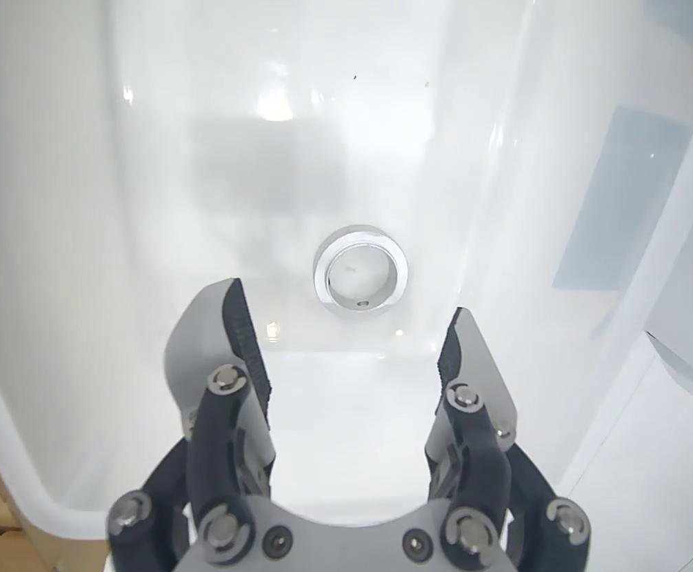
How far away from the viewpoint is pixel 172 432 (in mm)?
206

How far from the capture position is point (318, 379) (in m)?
0.21

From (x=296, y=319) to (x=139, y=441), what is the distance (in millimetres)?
137

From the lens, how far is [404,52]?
149 mm

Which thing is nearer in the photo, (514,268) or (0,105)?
(0,105)

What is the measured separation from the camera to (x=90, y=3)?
0.12 m

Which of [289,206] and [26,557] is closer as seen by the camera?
[289,206]

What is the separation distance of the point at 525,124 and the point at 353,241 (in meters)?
0.10

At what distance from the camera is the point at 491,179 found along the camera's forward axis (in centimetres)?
17.4

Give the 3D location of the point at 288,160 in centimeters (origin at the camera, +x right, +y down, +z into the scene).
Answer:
(-2.7, -5.8, 15.8)

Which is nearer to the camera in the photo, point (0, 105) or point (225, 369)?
point (225, 369)

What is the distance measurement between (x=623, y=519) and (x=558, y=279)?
2.19m

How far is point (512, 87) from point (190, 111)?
0.15 metres

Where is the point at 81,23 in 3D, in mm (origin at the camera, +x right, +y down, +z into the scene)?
(-105, -105, 127)

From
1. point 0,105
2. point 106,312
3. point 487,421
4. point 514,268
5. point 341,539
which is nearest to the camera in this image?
point 341,539

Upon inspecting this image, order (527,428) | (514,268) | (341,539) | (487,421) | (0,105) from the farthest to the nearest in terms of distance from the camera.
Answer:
(527,428)
(514,268)
(0,105)
(487,421)
(341,539)

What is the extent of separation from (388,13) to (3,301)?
0.21 meters

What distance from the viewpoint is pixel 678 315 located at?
22.5cm

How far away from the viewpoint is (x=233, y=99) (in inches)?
5.75

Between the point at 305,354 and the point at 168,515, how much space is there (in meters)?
0.13

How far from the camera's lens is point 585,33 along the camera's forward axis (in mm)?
154

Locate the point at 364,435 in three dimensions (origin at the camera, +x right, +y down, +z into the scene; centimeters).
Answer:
(1.3, 10.8, 23.0)

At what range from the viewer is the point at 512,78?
0.518 feet
